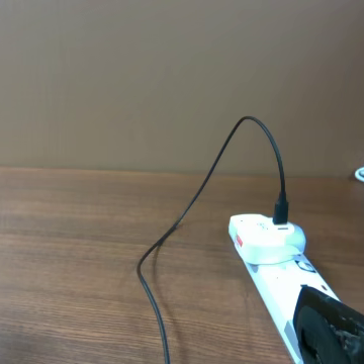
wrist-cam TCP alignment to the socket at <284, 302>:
right: 0.134 m / down: 0.155 m
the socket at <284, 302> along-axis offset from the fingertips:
0.156 m
